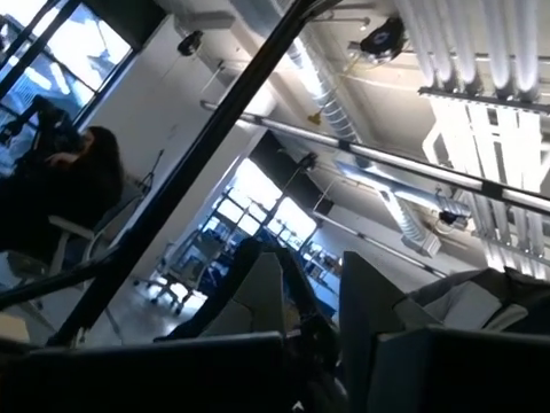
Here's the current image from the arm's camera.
**How far away from the viewer does the spot at pixel (x=450, y=172) sit?
Options: 1.53 m | 2.53 m | 0.93 m | 4.17 m**
2.53 m

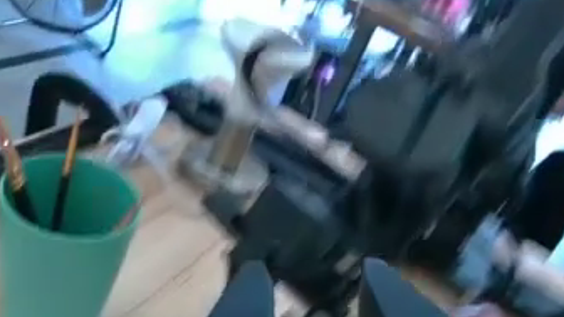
**How far away from the viewer does the spot at pixel (x=114, y=74) sit?
Options: 6.04 m | 3.88 m | 2.50 m**
2.50 m

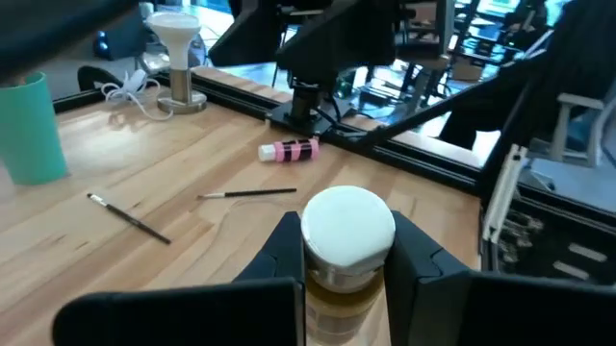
**How far away from the viewer does the spot at pixel (x=43, y=138) sit?
Options: 0.38 m | 0.27 m**
0.38 m

